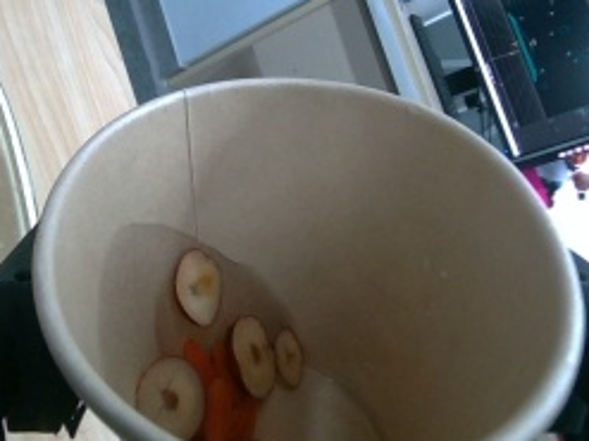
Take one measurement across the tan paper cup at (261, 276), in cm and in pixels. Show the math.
True size ≈ 7.0 cm
Opposite edges: (34, 275), (573, 278)
Size in the image = √((573 − 34)² + (278 − 275)²) = 539 px
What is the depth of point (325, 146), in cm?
10.8
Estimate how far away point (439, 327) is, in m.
0.09
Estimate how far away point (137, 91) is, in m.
1.51
